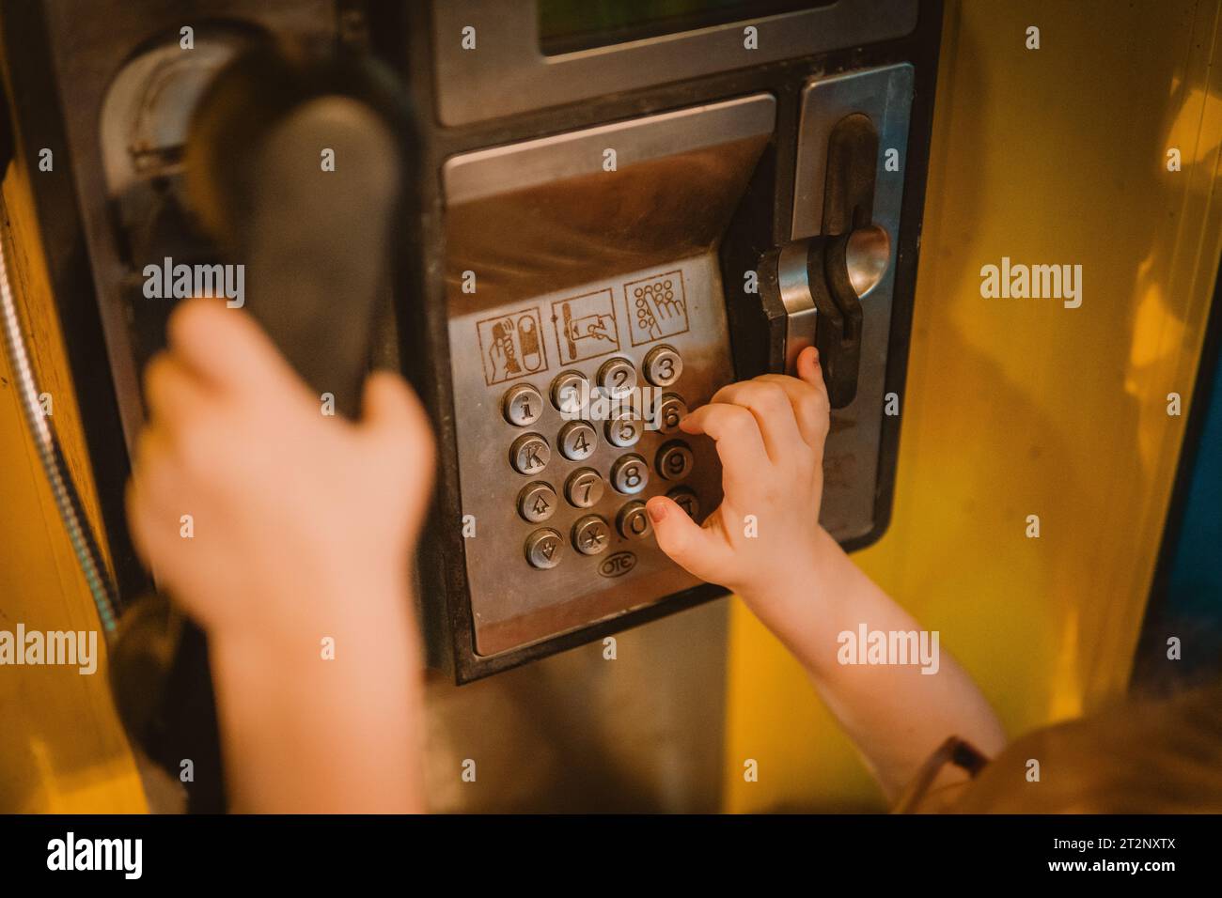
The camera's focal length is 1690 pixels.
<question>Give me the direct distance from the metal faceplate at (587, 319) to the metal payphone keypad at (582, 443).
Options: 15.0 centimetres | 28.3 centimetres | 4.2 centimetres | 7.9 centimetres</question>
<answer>4.2 centimetres</answer>
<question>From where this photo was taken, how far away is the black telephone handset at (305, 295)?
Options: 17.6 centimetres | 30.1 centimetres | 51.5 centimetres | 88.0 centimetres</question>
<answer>51.5 centimetres</answer>
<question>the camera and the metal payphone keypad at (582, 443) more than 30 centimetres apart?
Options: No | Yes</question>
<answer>Yes</answer>
